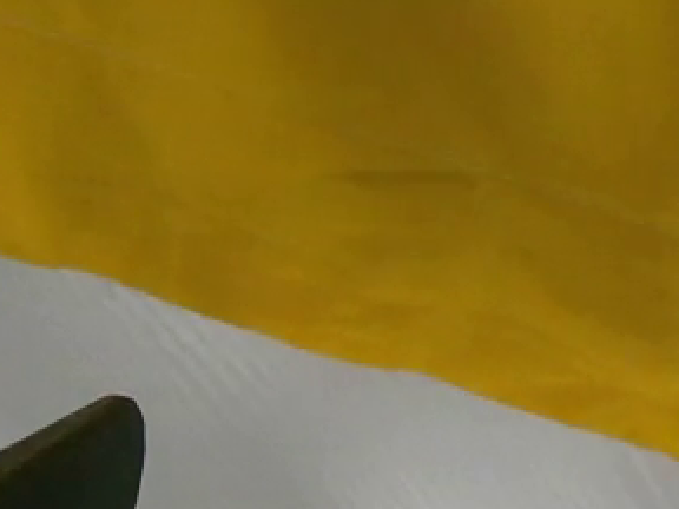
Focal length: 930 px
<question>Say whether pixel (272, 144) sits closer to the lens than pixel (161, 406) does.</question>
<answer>yes</answer>
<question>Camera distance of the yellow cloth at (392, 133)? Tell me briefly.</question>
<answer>5.8 inches, roughly.</answer>
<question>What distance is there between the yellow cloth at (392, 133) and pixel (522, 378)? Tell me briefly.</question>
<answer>Close to 2.2 inches.</answer>
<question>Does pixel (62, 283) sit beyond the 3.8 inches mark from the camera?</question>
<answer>yes</answer>
